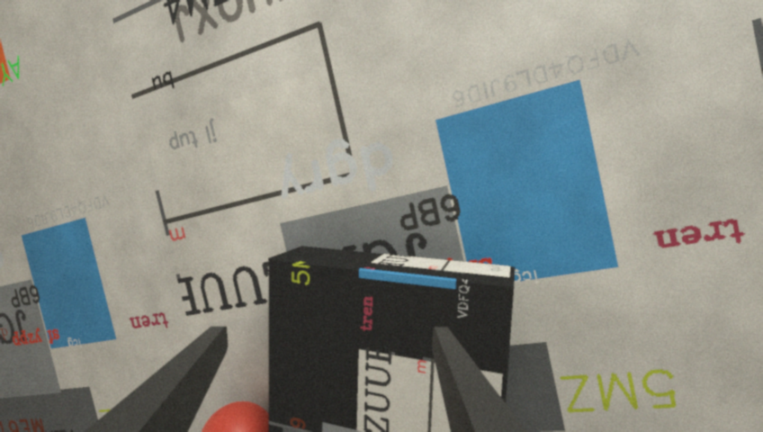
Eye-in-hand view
- Tell me whether the box at (x=377, y=337) is left or right of the end effector.
- I'm going with right.
- How far apart are the jaw tips and pixel (x=536, y=386)?
- About 5.2 in.
- Is the gripper to the left of pixel (x=584, y=179) in the image? (Y/N)
- Y
- Along the gripper's pointing direction, would the box at (x=377, y=337) lie beyond a 4 in advance? (Y/N)
- N
- How far must the end effector move forward until its tips are level with pixel (x=591, y=262)?
- That'd be 2.6 in.
